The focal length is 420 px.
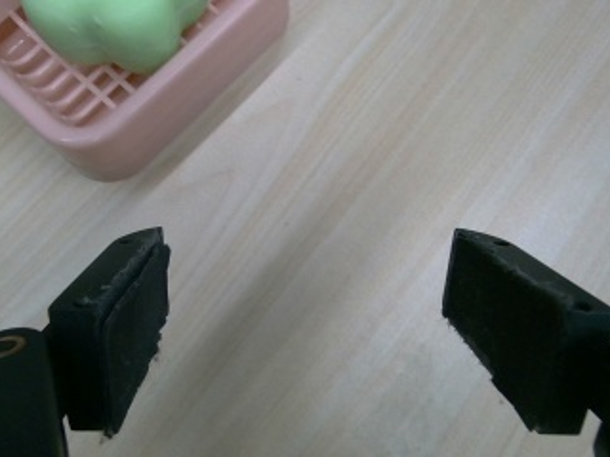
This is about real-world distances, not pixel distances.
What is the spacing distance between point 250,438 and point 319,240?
8.1cm

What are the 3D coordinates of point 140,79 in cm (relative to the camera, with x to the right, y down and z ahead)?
(-6.8, -6.2, 16.6)

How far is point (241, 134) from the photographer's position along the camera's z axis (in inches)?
6.98

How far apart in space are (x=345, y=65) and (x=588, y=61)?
4.46 inches

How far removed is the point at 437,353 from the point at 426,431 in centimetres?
3.0

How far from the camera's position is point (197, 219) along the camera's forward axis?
168mm

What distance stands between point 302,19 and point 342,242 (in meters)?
0.10

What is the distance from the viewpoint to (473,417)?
165mm

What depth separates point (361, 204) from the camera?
0.18 m

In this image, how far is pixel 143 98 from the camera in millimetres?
142

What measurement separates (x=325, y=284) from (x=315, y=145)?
2.35 inches

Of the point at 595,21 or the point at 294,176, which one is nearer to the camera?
the point at 294,176

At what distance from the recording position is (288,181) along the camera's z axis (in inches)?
6.90

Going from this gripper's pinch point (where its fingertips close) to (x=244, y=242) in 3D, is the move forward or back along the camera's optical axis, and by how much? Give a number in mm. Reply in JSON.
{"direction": "forward", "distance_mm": 54}

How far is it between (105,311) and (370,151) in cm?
14.0

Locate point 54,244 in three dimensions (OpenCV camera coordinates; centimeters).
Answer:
(-10.2, 0.7, 15.9)

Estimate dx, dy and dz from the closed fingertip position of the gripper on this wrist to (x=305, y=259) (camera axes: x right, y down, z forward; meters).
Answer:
(0.000, 0.005, 0.056)

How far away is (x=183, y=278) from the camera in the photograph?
0.533ft

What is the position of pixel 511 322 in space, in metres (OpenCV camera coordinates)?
(0.038, 0.018, 0.080)

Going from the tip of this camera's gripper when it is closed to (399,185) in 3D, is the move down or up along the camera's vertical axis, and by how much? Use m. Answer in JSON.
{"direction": "up", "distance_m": 0.026}

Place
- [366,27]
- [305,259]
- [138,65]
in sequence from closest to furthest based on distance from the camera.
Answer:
[138,65] → [305,259] → [366,27]

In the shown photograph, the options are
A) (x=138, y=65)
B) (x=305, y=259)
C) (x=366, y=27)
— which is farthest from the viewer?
(x=366, y=27)

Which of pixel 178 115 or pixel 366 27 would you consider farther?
pixel 366 27

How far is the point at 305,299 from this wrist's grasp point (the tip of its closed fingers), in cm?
5.7

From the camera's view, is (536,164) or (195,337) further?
(536,164)

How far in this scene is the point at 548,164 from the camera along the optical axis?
0.19m

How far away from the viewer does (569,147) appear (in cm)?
19.3
